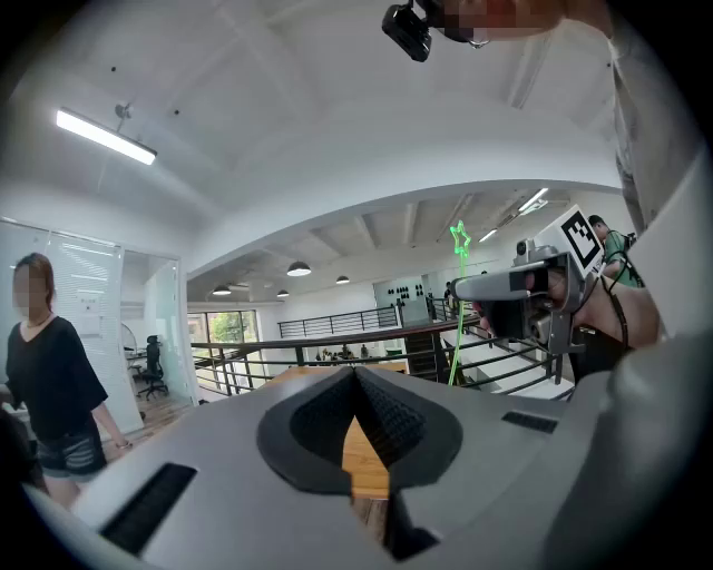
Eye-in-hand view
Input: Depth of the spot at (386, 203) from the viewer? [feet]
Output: 4.8 ft
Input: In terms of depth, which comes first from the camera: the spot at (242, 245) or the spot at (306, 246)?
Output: the spot at (242, 245)
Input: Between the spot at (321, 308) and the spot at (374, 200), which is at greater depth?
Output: the spot at (321, 308)
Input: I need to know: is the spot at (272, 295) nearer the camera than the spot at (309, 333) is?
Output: yes
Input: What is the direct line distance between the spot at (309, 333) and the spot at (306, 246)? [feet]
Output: 14.3 ft
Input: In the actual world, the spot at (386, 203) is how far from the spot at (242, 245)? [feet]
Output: 5.6 ft
